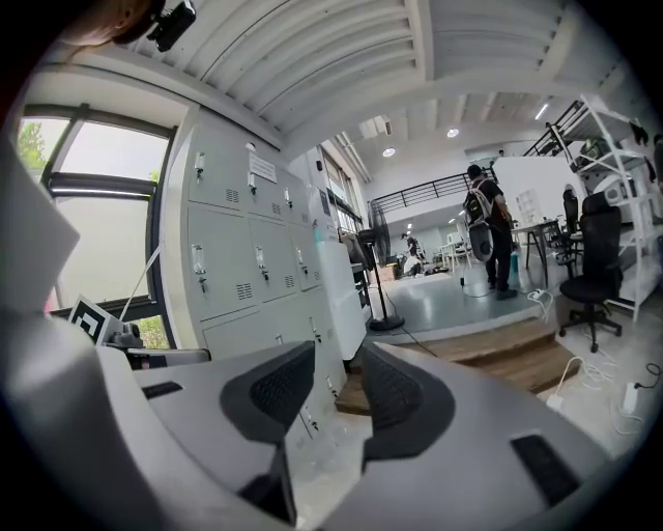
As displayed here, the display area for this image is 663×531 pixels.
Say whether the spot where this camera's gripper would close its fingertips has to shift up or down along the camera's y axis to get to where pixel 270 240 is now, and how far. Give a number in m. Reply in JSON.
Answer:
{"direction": "up", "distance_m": 0.198}

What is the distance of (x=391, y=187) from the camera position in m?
5.218

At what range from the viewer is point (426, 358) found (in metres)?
0.073

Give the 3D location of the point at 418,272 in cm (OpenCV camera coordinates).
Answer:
(230.4, 16.5, 416.1)

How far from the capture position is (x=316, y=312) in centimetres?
104.2

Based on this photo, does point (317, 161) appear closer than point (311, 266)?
No

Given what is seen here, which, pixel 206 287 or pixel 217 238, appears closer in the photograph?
pixel 206 287

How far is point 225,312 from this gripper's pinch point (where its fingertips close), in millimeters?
608

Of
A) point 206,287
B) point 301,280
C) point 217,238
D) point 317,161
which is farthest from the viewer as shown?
point 317,161

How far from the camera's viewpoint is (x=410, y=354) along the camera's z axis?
8.1cm

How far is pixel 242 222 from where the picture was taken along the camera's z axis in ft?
2.223

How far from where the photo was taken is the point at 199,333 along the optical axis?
0.413 meters

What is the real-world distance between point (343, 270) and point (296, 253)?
58.2cm

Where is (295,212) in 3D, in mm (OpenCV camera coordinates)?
(-292, -388, 1068)

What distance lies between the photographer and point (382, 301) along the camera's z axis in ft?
5.702

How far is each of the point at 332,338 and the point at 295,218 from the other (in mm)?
928

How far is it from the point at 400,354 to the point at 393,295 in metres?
3.127

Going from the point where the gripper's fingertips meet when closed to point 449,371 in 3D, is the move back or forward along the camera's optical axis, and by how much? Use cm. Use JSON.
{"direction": "back", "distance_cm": 5.0}

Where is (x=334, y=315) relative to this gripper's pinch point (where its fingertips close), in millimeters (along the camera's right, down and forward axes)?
(-14, 340, 1109)

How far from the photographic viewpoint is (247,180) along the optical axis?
71.9cm

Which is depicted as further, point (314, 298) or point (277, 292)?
point (314, 298)

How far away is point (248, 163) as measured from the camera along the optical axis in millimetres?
730

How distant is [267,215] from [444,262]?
4656 mm

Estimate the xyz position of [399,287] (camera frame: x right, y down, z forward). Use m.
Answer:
(1.417, 0.483, 3.396)

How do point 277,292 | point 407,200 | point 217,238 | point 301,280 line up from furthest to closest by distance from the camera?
point 407,200 → point 301,280 → point 277,292 → point 217,238

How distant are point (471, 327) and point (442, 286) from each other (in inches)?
61.50

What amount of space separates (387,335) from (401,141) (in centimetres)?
600.1
